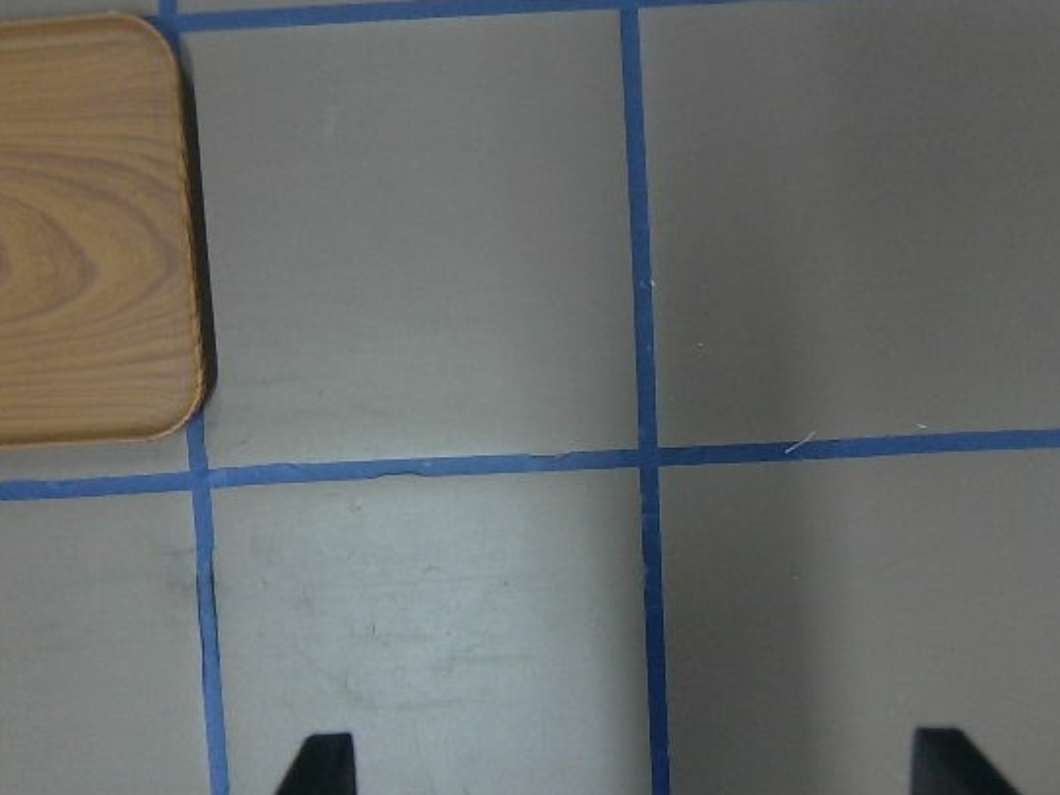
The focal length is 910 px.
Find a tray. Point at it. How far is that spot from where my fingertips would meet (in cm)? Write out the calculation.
Where the fingertips would meet: at (627, 751), depth ≈ 16.0 cm
Tray: at (61, 279), depth ≈ 48.5 cm
Forward = object depth − fingertip depth = 48.5 − 16.0 = 32.5 cm
Right of the fingertips ≈ -27.9 cm
Down from the fingertips ≈ -13.4 cm
Straight-line distance = √(forward² + right² + down²) = √(32.5² + (-27.9)² + (-13.4)²) = 44.9 cm
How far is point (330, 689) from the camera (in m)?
0.498
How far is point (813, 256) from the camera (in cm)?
48.1
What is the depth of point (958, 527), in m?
0.488
